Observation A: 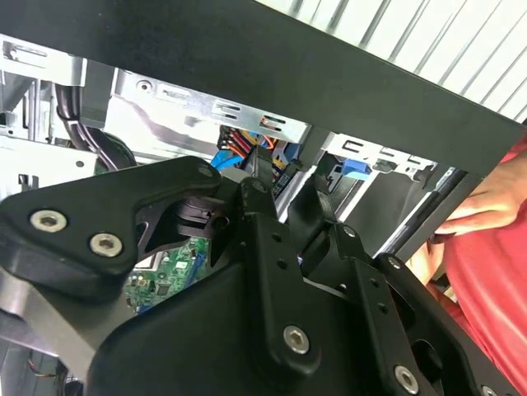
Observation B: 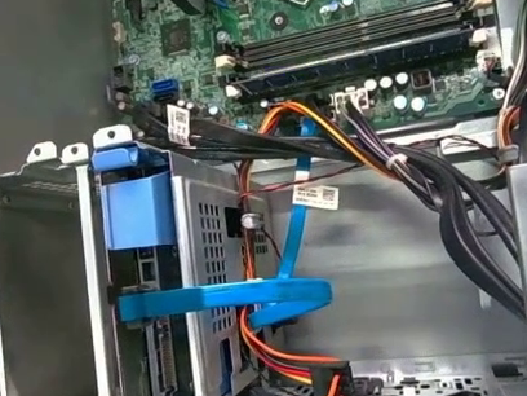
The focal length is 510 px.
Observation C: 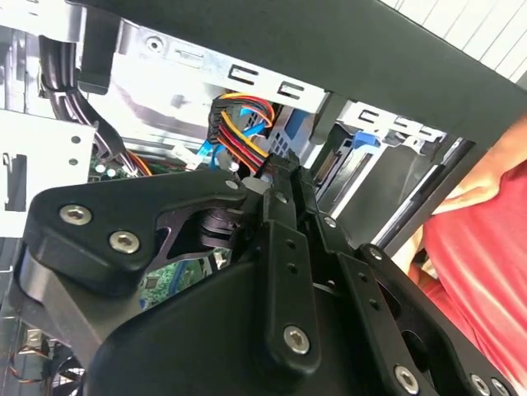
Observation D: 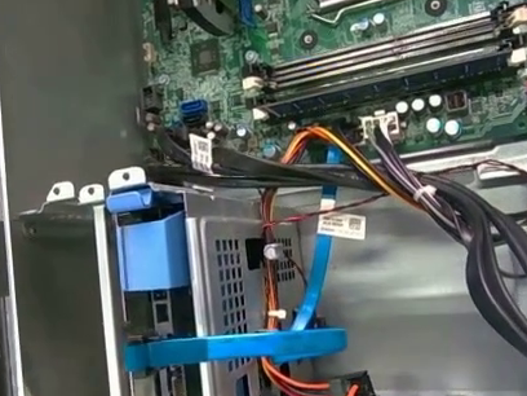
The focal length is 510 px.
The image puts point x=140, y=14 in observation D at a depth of 37.7 centimeters.
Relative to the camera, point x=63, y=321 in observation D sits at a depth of 25.5 centimeters.
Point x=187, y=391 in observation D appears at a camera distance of 19.7 centimeters.
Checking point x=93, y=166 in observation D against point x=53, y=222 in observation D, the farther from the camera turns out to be point x=93, y=166 in observation D.
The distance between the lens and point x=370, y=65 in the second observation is 29.9 centimeters.
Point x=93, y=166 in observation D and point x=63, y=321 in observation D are 9.1 centimeters apart.
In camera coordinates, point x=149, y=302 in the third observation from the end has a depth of 16.3 centimeters.
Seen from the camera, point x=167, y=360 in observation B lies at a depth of 19.8 centimeters.
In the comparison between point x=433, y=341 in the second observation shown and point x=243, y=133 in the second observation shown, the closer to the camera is point x=243, y=133 in the second observation shown.
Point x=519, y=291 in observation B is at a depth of 18.5 centimeters.
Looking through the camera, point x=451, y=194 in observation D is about 23.8 centimeters away.
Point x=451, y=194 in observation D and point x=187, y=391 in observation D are 14.5 centimeters apart.
